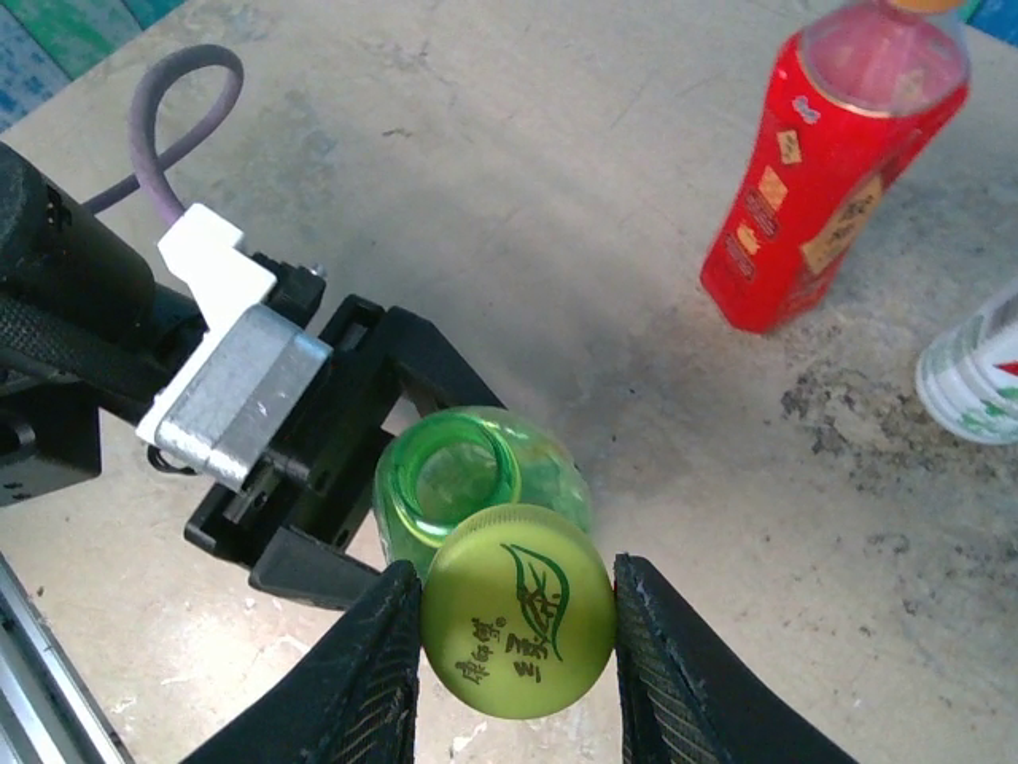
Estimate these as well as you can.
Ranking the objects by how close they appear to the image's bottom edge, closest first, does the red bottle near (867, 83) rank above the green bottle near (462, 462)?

No

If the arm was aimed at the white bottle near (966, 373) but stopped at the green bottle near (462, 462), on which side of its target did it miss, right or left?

Left

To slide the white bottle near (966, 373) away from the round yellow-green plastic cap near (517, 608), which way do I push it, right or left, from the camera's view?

Right

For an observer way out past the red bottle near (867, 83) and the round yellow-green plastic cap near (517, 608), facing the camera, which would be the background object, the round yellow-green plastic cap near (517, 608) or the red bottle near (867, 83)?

The round yellow-green plastic cap

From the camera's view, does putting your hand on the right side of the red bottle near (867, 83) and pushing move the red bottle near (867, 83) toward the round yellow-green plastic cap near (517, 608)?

Yes

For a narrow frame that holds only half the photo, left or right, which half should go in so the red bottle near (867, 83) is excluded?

Left

